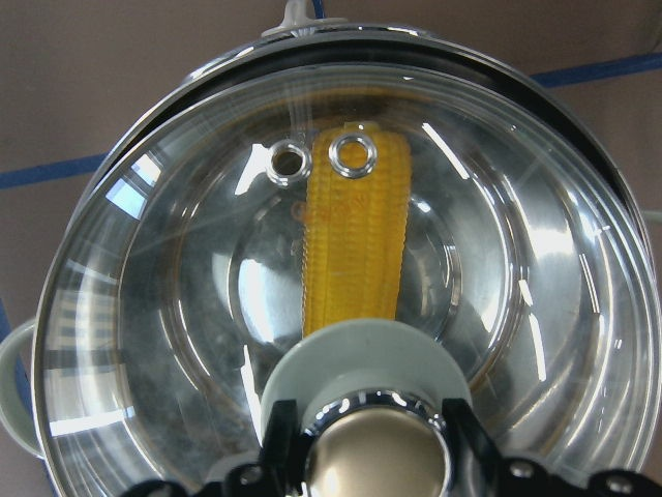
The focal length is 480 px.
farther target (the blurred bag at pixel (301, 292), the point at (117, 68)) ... Blurred bag not visible.
